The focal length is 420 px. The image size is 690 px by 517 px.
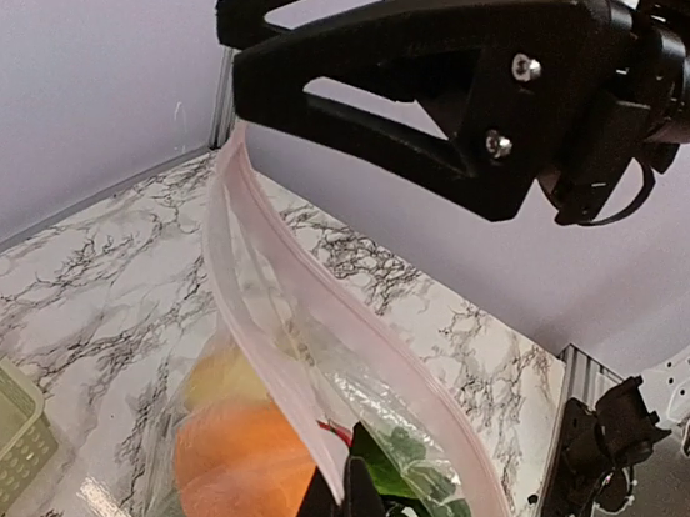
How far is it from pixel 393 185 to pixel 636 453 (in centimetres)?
50.2

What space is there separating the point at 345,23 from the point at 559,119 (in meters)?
0.054

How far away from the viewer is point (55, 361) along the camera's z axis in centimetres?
35.8

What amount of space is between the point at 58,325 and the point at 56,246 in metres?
0.131

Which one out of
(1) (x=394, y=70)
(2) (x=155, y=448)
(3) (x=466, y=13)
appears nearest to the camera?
(3) (x=466, y=13)

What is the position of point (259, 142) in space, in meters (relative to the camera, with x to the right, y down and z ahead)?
(-0.155, -0.210, 0.737)

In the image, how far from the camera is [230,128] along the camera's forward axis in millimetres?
755

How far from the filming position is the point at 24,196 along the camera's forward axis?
0.454m

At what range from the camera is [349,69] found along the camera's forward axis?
0.082m

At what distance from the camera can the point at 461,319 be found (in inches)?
23.28

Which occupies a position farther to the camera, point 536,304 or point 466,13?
point 536,304

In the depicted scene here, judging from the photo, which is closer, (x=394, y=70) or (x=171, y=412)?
(x=394, y=70)

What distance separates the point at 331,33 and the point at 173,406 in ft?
1.275

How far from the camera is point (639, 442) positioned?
34.0cm

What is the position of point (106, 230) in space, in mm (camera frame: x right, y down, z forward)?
(-323, -38, 510)

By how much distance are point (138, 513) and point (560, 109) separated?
0.394 metres

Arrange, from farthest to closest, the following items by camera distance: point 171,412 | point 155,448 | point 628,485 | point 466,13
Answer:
1. point 628,485
2. point 171,412
3. point 155,448
4. point 466,13

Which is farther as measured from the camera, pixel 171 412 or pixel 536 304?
pixel 536 304

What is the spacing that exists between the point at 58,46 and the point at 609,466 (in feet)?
2.704

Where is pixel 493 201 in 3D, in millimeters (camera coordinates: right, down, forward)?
(40, -15, 108)

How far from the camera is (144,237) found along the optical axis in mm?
522

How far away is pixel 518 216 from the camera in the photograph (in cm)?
57.3

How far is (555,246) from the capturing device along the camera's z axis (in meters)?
0.562
